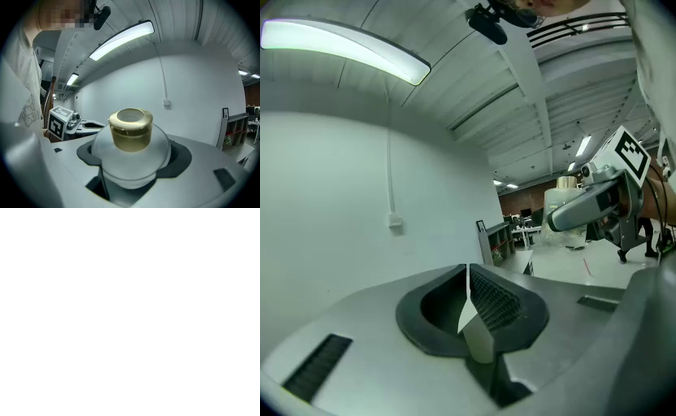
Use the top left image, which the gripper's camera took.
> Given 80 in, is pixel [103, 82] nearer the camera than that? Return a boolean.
True
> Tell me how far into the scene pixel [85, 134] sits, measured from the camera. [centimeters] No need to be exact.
Approx. 14 cm.
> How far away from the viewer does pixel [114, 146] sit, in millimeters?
Approx. 68 mm.
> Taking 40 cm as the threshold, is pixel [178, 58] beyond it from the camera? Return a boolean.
True
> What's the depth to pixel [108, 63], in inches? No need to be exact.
Approx. 60 in.
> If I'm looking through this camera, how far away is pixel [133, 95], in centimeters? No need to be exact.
Approx. 109 cm.
